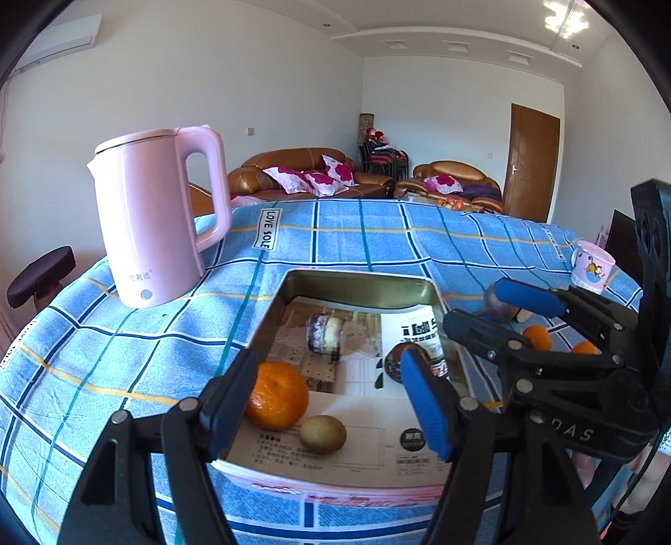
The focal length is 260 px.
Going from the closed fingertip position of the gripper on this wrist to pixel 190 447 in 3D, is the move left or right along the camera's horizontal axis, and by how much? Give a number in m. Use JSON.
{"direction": "left", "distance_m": 0.040}

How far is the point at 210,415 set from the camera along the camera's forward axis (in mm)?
70

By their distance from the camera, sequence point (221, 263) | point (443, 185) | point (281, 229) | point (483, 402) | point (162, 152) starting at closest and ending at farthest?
point (483, 402), point (162, 152), point (221, 263), point (281, 229), point (443, 185)

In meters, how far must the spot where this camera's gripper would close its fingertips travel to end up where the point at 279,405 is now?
0.05

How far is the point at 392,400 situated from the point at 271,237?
306 millimetres

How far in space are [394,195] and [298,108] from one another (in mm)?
1708

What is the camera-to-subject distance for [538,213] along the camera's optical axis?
9.918ft

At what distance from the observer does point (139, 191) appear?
0.22 metres

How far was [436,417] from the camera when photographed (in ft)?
0.24

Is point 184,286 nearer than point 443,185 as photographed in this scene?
Yes

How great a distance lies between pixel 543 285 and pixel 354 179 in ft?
10.48

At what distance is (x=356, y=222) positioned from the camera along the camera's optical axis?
420mm

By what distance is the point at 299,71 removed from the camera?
2414mm

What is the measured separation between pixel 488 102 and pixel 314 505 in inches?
184.30

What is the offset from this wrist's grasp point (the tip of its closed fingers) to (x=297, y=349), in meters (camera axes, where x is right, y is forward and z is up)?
(-0.027, 0.094, -0.021)

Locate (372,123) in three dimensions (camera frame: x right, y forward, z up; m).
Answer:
(0.786, 3.822, 2.875)

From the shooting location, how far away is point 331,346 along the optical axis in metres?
0.20

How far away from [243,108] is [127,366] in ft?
9.16

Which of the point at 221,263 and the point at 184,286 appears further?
the point at 221,263

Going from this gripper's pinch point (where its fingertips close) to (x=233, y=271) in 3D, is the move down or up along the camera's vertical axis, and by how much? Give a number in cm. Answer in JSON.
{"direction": "up", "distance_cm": 5.5}

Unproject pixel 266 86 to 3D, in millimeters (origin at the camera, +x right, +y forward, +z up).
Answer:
(-685, 2165, 2249)

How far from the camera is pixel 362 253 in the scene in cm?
37.5

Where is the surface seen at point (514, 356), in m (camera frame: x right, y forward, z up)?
(0.080, 0.086, -0.030)

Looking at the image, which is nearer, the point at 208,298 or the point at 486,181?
the point at 208,298

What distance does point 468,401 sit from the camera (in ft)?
0.24

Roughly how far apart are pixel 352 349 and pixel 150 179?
0.29 metres

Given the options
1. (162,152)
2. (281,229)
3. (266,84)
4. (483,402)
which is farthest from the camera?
(266,84)
